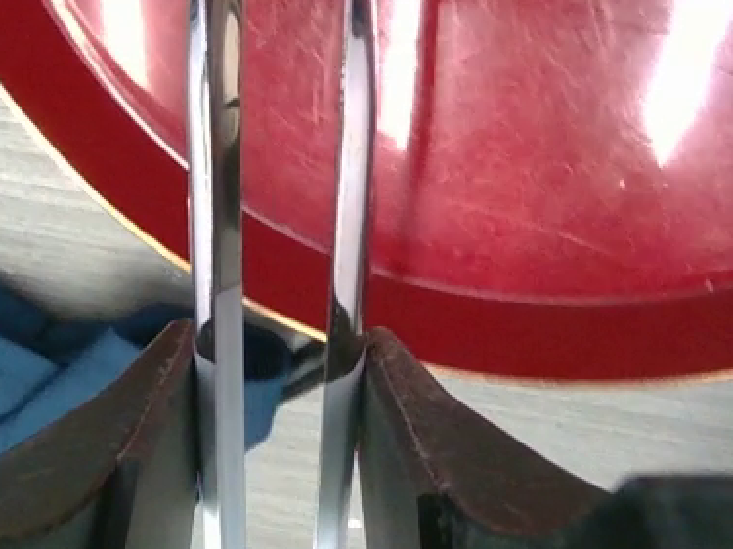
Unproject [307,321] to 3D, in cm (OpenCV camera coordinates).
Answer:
(-1.7, 1.3, 23.9)

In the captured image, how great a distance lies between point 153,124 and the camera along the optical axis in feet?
0.76

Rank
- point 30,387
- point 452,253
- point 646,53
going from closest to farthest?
point 646,53, point 452,253, point 30,387

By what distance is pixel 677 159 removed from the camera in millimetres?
221

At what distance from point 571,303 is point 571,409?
5.1cm

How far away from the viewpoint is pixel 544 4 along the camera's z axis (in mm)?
200

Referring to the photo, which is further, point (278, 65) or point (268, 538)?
point (268, 538)

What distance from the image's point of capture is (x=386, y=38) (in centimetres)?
20.9

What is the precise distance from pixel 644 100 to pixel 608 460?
5.43 inches

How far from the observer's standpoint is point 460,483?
7.8 cm

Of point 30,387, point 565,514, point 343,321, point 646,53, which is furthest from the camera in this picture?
point 30,387

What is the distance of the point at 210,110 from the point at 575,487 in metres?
0.06

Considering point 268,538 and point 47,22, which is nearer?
point 47,22

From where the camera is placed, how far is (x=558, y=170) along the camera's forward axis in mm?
228

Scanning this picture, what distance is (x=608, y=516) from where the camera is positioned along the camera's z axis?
3.9 centimetres

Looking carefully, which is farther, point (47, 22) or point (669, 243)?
point (669, 243)

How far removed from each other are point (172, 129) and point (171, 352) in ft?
0.41

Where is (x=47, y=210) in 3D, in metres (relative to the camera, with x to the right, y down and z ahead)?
(-0.102, -0.020, 0.261)

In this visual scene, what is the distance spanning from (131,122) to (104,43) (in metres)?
0.02

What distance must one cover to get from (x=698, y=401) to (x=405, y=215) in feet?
0.37

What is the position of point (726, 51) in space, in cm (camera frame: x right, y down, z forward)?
(8.4, -5.2, 20.2)

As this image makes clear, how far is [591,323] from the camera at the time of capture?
24.8 centimetres

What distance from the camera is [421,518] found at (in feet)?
0.23
